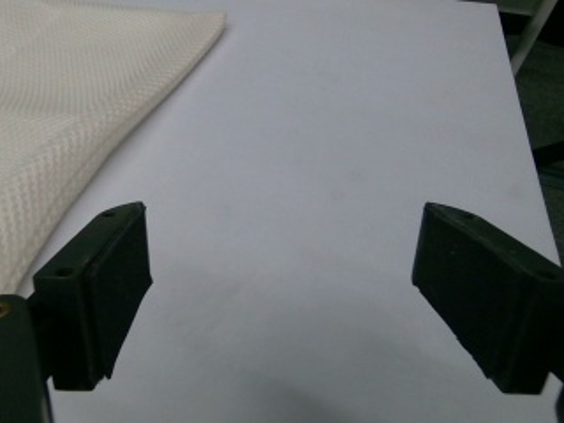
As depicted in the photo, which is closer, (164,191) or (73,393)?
(73,393)

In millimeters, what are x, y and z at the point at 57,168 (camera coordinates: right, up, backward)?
(-121, 23, -196)

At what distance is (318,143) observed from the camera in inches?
8.86

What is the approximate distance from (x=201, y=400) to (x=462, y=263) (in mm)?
98

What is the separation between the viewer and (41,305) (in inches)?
2.51

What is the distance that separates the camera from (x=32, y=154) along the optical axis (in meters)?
0.199

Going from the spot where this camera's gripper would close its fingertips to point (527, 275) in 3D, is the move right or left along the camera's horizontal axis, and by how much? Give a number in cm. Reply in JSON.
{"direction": "right", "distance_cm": 4.5}

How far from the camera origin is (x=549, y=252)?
0.184m

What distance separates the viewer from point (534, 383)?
75mm

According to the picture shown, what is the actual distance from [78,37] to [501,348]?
336 millimetres

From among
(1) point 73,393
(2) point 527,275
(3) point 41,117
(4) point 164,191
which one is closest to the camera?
(2) point 527,275

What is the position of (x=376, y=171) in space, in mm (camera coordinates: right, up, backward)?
(50, 21, -213)

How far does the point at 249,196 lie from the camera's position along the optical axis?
0.642 feet

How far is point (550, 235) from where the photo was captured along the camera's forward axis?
0.191 meters

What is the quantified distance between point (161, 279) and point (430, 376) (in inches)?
4.42

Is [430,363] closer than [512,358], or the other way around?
[512,358]

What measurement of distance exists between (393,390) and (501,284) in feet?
0.265

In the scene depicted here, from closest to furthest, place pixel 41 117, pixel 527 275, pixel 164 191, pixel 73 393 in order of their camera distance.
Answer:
pixel 527 275 < pixel 73 393 < pixel 164 191 < pixel 41 117

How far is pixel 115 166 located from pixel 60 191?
0.101 ft

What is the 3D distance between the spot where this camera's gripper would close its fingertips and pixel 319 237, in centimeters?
7.2

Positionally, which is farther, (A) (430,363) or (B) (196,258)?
(B) (196,258)

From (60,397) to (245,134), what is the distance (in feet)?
0.521

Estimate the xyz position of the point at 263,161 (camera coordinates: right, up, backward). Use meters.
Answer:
(-0.011, 0.028, -0.213)

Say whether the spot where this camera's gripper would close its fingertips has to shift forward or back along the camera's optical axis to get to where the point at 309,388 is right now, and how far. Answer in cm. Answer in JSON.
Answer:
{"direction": "forward", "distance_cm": 2.6}

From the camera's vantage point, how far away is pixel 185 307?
0.155 meters

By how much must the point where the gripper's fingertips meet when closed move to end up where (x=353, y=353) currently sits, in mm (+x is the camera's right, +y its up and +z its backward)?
(28, -47, -35)

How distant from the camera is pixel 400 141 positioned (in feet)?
0.754
